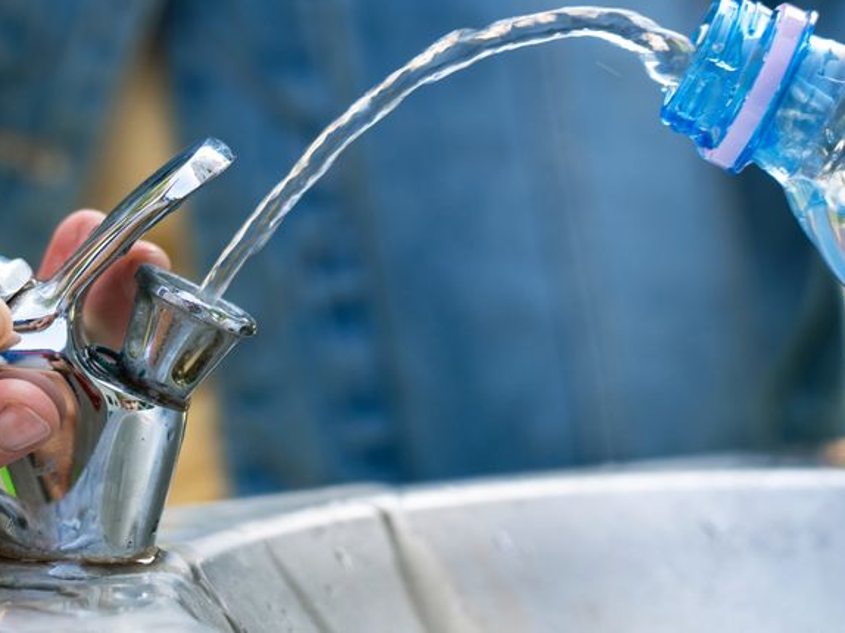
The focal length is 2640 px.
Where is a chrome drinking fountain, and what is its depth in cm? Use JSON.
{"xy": [94, 383], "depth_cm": 47.0}
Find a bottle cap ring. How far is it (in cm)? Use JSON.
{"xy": [761, 87], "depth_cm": 46.3}
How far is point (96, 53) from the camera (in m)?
0.703
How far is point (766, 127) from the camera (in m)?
0.468
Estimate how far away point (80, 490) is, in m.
0.470
